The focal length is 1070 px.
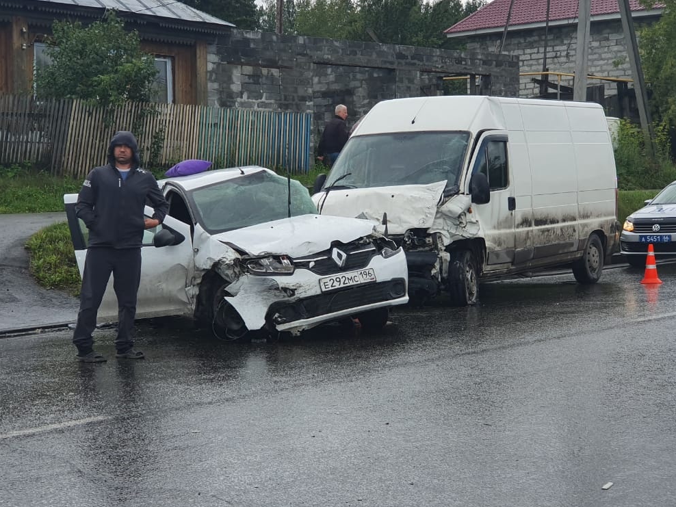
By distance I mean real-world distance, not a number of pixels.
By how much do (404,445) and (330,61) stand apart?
72.5 feet

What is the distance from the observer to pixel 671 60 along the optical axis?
104 ft

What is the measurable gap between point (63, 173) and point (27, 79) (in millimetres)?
4712

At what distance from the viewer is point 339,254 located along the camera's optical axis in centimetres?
974

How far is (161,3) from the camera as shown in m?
26.4

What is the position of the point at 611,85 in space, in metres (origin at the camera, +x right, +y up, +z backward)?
(10.26, 6.32, -40.04)

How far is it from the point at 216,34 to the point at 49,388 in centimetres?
1931

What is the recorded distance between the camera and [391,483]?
5060mm

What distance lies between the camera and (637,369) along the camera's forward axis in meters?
7.91

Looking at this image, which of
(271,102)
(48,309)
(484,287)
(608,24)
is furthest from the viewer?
(608,24)

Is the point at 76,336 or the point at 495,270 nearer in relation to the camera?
the point at 76,336

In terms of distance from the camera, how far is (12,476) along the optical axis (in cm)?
532

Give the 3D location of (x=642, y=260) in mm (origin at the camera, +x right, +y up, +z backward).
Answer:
(5113, -115, -17884)

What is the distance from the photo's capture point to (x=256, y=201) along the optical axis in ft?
35.2

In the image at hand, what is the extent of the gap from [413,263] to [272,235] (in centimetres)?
213

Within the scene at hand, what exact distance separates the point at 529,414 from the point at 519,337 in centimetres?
316

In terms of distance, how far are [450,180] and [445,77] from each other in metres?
21.1

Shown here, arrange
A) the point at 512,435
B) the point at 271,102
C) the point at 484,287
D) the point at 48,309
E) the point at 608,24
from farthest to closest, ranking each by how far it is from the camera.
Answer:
the point at 608,24
the point at 271,102
the point at 484,287
the point at 48,309
the point at 512,435

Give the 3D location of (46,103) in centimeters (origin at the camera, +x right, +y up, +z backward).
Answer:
(-537, 276, -1989)

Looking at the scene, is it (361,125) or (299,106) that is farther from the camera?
(299,106)

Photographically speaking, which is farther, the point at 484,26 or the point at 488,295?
the point at 484,26

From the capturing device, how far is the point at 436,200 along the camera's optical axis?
37.9 ft

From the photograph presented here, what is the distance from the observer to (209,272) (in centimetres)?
996
